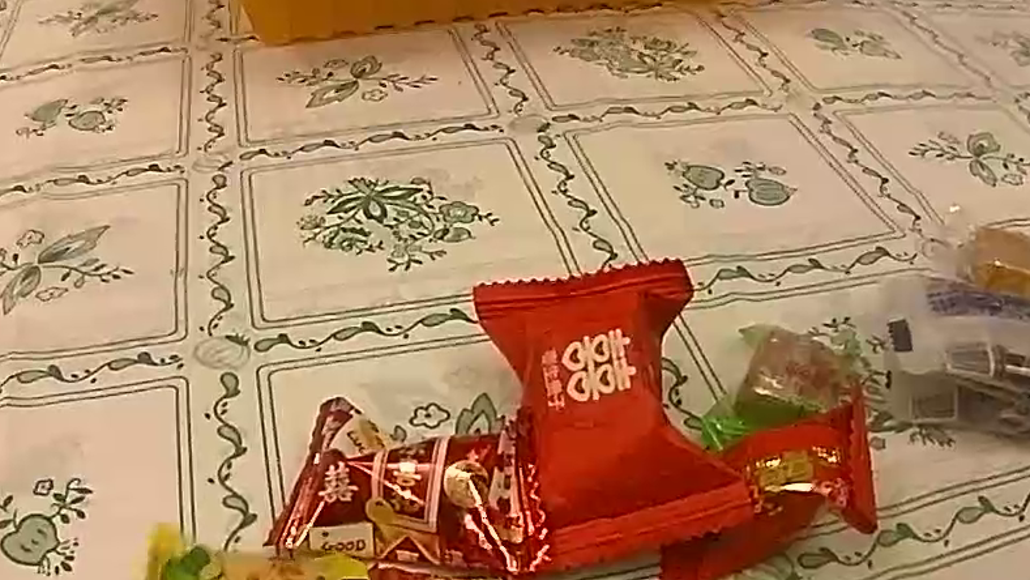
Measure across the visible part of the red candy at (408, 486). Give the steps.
True size ≈ 4.6 cm
Opposite edges: (301, 473), (538, 502)
Apparent size = √((538 - 301)² + (502 - 473)²) = 239 px
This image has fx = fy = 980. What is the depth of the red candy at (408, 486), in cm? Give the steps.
Distance from the camera = focal length × true size / apparent size = 980 × 4.6 / 239 = 18.9 cm
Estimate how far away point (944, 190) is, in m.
0.291
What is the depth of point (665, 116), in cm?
31.1
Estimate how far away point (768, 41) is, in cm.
36.1
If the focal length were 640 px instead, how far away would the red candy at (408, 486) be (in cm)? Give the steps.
Distance from the camera = focal length × true size / apparent size = 640 × 4.6 / 239 = 12.3 cm
